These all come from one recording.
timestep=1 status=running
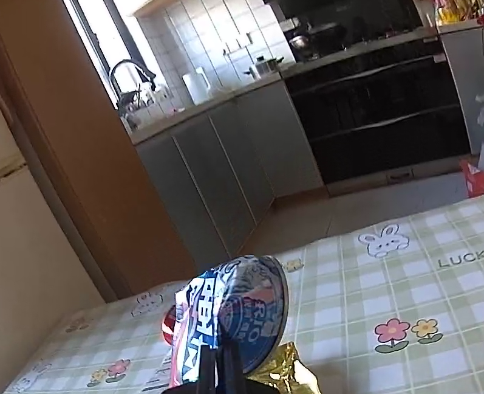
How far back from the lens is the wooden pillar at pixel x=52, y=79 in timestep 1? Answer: 0.93 m.
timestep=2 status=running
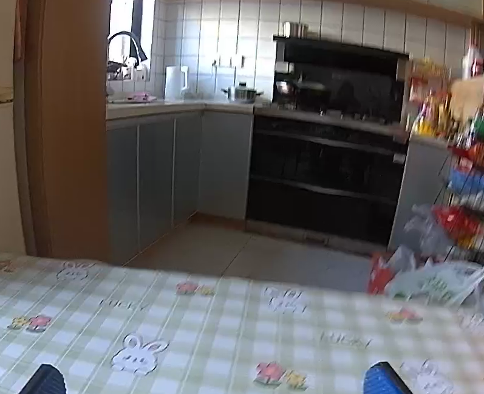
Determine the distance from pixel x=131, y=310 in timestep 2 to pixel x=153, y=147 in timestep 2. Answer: 1.22 m.
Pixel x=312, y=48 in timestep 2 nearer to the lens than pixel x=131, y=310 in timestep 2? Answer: No.
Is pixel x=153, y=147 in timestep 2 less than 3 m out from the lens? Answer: Yes.
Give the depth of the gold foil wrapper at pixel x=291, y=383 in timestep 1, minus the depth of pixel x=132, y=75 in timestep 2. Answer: -2.20 m.
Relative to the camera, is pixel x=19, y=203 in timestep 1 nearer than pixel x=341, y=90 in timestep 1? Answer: Yes.
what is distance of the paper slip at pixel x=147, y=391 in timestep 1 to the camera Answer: 0.44 m.
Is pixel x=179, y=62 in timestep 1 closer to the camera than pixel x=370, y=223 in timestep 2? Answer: No.
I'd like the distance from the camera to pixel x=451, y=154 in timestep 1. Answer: 1.87 m.
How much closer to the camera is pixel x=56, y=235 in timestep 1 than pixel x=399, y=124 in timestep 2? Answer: 1.48 m.
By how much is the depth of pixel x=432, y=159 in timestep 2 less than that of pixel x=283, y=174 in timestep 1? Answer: 0.38 m.
